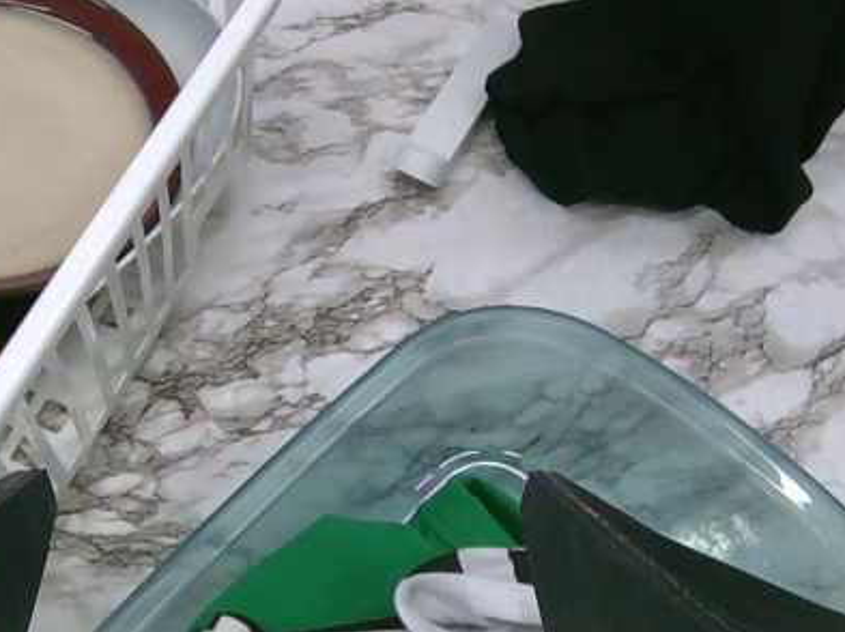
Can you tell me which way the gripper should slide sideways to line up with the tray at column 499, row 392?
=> Right.
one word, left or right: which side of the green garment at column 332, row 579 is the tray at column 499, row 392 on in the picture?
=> Right.
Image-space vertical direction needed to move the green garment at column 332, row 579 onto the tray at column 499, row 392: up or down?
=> Up.
